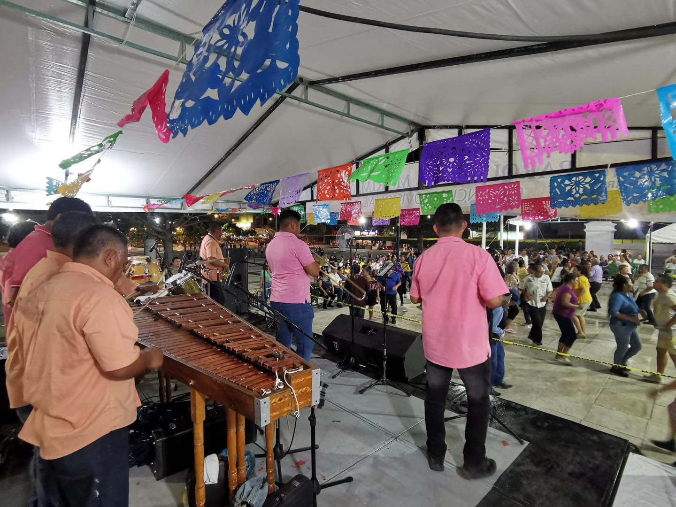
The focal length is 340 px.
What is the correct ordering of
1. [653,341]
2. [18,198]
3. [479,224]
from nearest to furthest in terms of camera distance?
[653,341]
[18,198]
[479,224]

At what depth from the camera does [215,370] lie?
2146 mm

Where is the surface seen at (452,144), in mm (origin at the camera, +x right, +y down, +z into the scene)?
(2201, -2102, 6453)

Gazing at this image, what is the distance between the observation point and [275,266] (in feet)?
11.6

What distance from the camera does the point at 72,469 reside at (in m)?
1.56

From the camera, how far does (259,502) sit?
6.93 feet

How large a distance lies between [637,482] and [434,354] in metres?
1.82

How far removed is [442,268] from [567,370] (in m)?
4.07

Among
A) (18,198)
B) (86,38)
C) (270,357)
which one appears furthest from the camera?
(18,198)

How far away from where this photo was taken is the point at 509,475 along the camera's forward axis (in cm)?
267

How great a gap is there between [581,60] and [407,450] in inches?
192

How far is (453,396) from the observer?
4055mm

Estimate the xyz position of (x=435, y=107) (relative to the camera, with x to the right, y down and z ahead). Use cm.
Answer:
(195, -293, 670)

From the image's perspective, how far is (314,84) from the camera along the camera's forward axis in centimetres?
580

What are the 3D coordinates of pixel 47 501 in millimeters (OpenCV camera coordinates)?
(-1509, 1285, 1738)

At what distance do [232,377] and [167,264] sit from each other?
8436mm

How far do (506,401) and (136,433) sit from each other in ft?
12.6

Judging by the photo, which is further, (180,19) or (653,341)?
(653,341)

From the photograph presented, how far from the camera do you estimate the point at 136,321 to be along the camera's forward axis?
3.06 metres

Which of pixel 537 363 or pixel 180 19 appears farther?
pixel 537 363

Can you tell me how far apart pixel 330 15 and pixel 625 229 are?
39.7 metres

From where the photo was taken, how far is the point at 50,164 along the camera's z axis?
7.42 meters

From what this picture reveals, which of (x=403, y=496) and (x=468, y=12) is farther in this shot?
(x=468, y=12)
